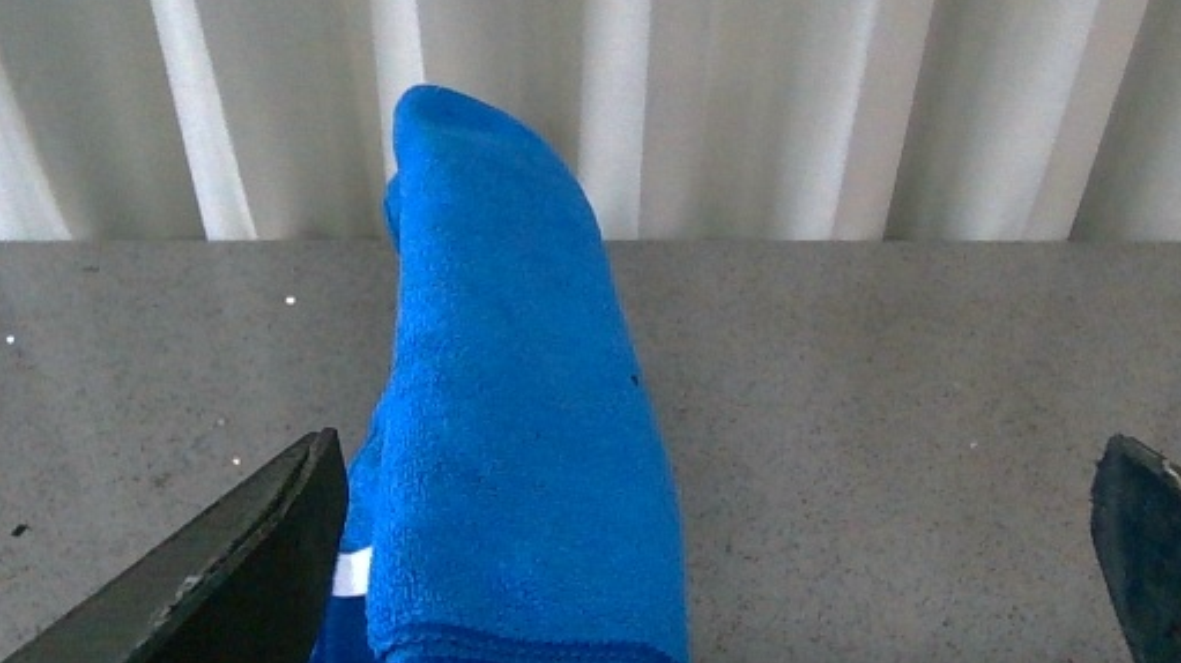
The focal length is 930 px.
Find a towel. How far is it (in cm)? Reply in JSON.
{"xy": [514, 449], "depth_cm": 32.2}
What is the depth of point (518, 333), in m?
0.377
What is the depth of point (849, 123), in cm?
66.6
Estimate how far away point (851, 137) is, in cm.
67.1
